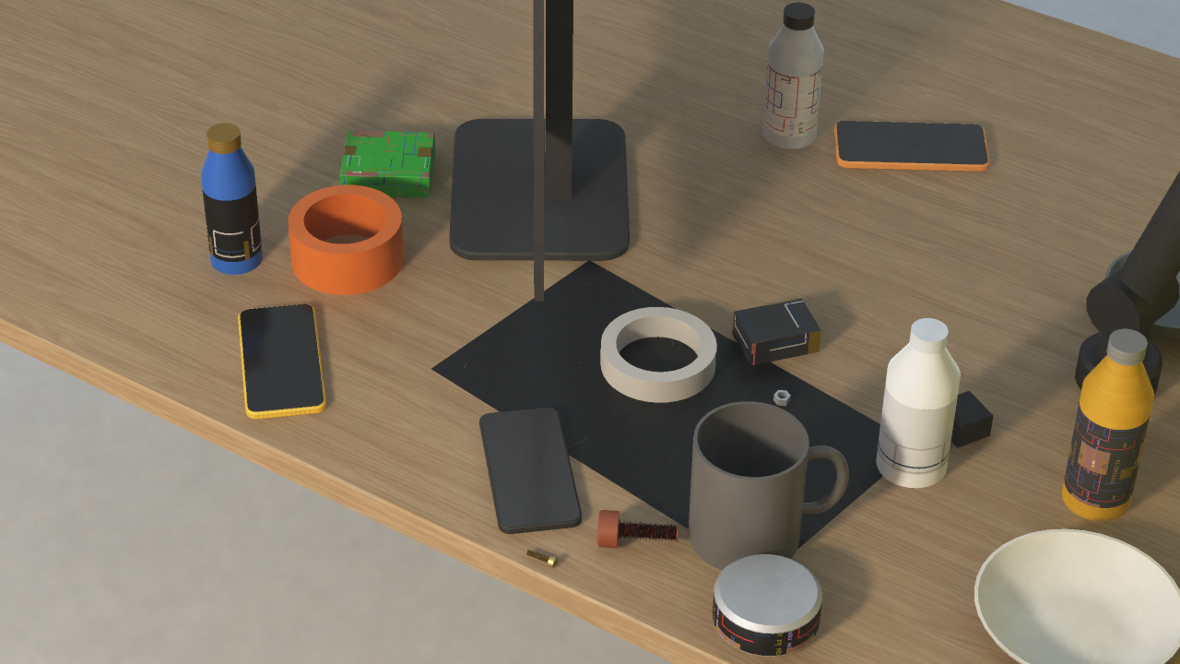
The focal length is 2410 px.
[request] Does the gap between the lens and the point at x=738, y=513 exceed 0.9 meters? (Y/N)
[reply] Y
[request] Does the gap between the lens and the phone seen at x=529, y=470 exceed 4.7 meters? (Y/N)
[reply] N
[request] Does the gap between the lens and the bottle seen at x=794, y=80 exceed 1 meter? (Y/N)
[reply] Y
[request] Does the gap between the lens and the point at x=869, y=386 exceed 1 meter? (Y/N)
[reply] Y
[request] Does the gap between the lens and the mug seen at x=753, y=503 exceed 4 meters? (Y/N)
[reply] N
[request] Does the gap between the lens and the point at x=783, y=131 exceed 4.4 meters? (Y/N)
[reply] N
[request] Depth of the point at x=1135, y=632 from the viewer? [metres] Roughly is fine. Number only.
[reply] 1.9
